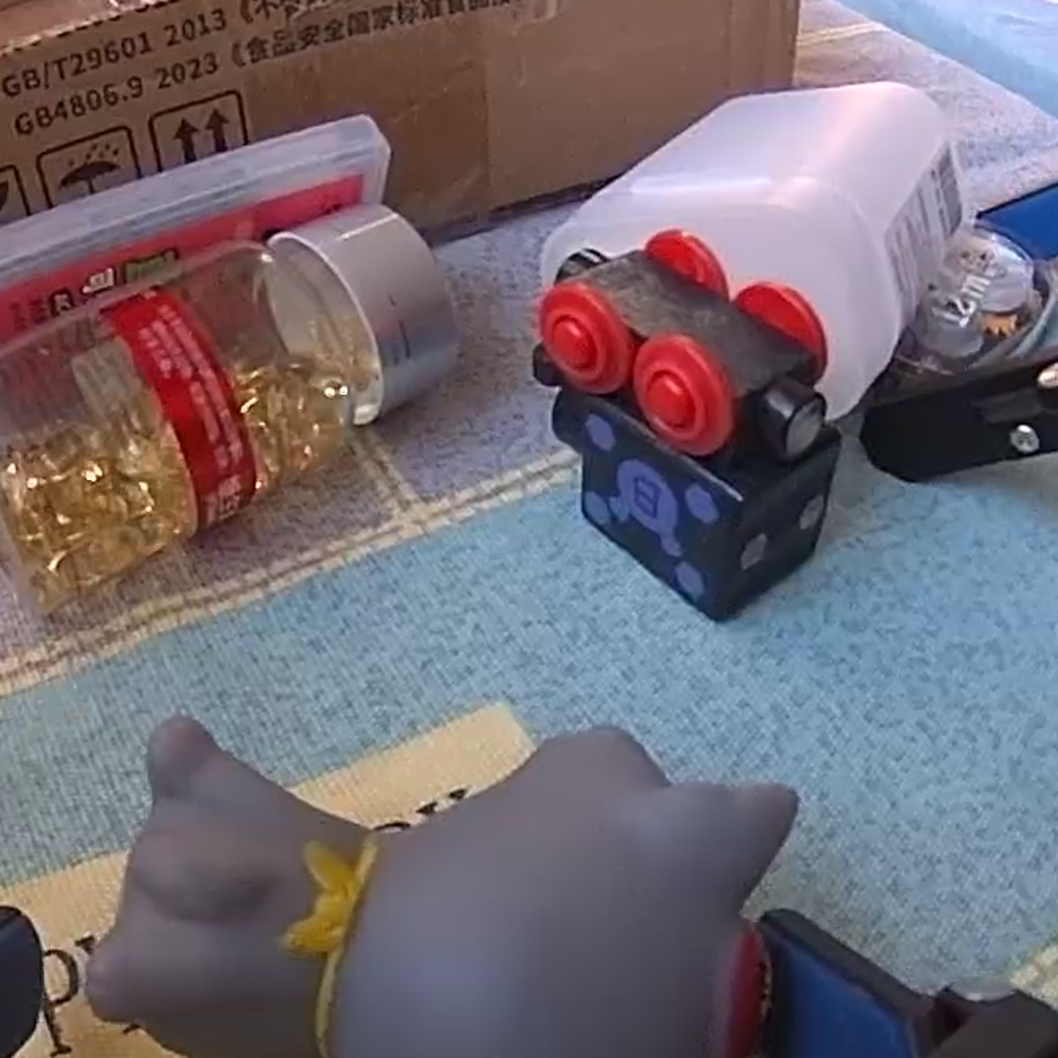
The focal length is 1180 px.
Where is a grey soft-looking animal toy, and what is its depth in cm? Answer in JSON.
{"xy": [529, 976], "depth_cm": 11.1}
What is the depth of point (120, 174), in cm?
22.0
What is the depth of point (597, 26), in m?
0.240
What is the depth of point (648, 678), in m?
0.187
